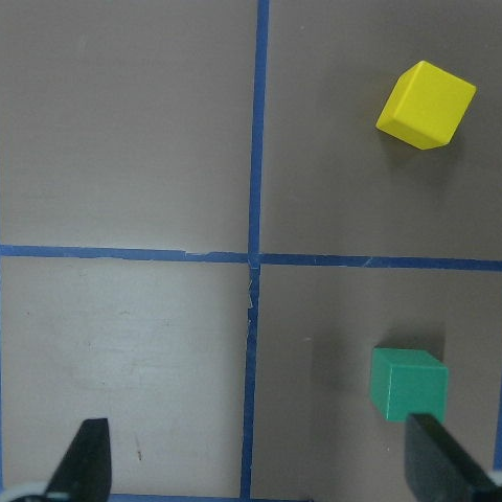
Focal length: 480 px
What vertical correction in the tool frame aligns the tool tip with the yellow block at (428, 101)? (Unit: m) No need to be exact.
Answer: Up: 0.15 metres
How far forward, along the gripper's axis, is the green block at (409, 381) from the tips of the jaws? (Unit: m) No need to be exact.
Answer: 0.24 metres
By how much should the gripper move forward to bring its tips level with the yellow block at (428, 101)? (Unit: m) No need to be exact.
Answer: 0.24 metres
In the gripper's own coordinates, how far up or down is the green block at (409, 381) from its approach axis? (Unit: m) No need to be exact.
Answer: Down: 0.08 metres
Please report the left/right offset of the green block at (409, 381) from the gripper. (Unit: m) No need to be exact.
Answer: Right: 0.15 metres
